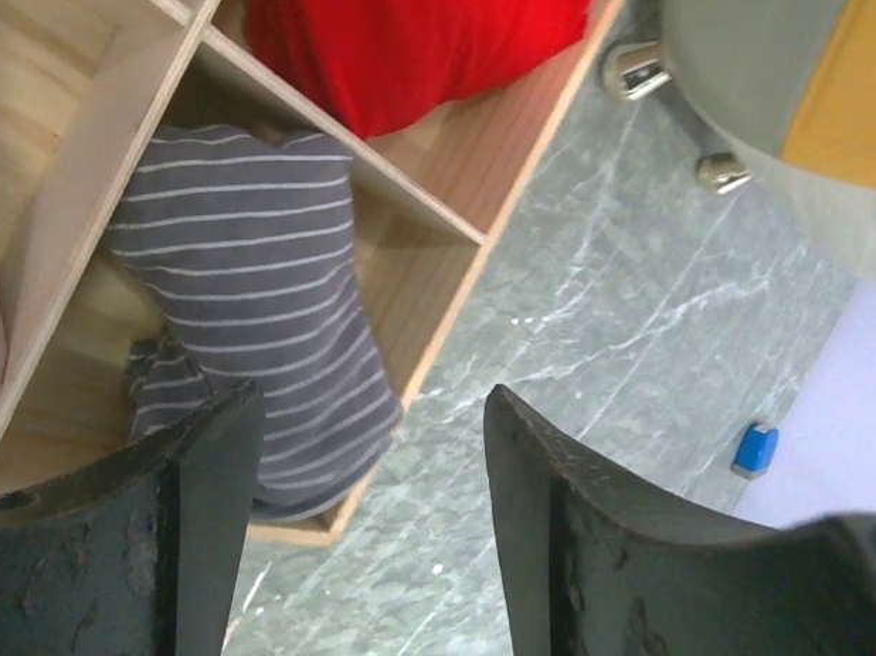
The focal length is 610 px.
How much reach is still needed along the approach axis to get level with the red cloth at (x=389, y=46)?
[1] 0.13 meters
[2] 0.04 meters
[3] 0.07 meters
[3] 0.07 meters
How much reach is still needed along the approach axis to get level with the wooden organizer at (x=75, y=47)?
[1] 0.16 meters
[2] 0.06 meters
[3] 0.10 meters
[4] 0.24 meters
[2] 0.06 meters
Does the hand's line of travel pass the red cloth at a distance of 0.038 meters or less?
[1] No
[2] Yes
[1] No
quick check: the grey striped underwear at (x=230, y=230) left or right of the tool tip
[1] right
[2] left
[2] left
